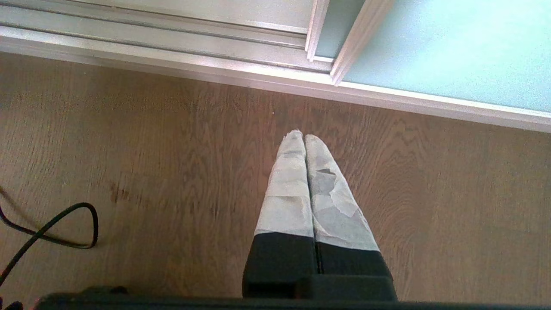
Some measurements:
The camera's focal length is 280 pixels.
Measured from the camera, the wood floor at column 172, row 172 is 58.5 cm away.
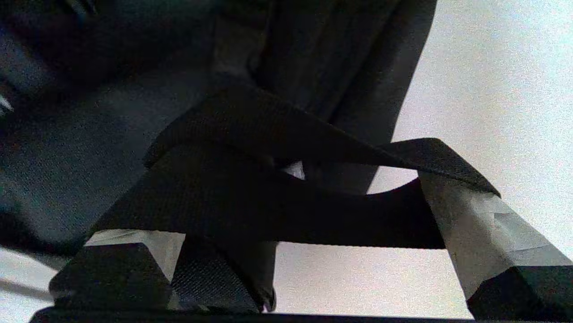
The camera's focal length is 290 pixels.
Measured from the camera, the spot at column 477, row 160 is 25.9 cm away.
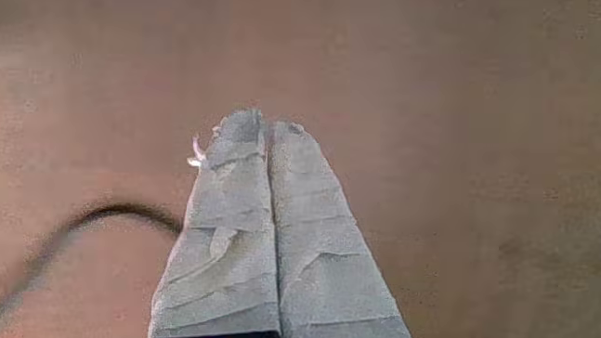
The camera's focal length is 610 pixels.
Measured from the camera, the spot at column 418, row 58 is 53.8 cm away.
